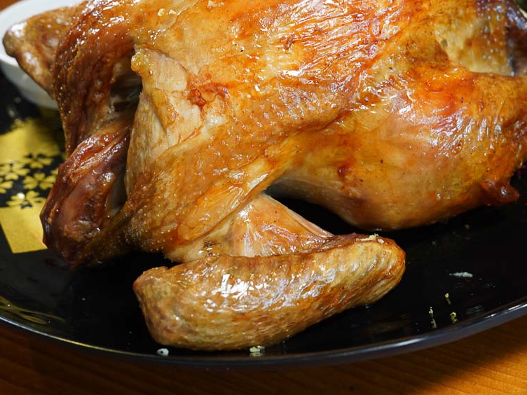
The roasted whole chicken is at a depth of 44.1 centimeters.
